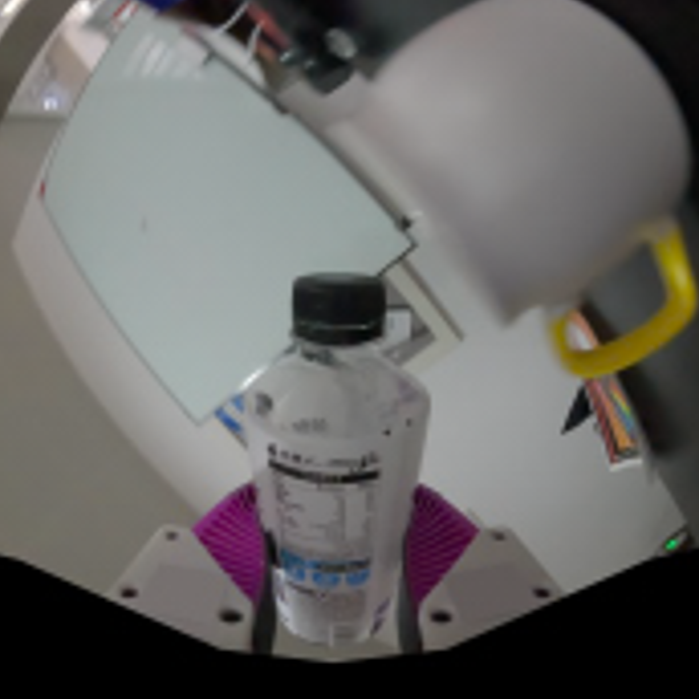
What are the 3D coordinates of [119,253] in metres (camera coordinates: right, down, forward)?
(-0.703, -0.291, 0.897)

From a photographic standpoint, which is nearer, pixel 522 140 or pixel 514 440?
pixel 522 140

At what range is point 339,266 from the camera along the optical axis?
74.7 centimetres

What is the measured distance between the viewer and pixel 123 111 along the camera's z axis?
696 mm

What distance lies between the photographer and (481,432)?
4.259 feet

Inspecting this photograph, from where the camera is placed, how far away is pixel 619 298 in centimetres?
17.8

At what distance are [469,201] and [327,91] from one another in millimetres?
353

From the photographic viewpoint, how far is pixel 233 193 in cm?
73.5

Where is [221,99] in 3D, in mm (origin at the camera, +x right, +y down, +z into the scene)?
(-294, -586, 639)

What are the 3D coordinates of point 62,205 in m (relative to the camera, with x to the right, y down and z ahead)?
(-1.050, -0.527, 0.894)

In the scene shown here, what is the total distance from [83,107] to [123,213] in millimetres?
509

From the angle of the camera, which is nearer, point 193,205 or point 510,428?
point 193,205

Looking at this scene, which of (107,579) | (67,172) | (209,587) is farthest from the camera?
(107,579)

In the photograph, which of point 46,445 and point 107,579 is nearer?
point 107,579

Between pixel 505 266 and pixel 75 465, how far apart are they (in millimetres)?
1971

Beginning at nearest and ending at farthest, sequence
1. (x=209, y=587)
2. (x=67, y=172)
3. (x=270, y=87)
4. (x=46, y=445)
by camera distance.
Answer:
1. (x=209, y=587)
2. (x=270, y=87)
3. (x=67, y=172)
4. (x=46, y=445)

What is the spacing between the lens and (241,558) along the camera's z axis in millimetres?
89

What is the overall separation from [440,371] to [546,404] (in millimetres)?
455

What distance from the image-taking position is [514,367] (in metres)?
1.187

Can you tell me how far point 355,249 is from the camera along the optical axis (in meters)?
0.723

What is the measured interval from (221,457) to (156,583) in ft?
5.486

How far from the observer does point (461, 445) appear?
1.333 metres

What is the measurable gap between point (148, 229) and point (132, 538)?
59.30 inches
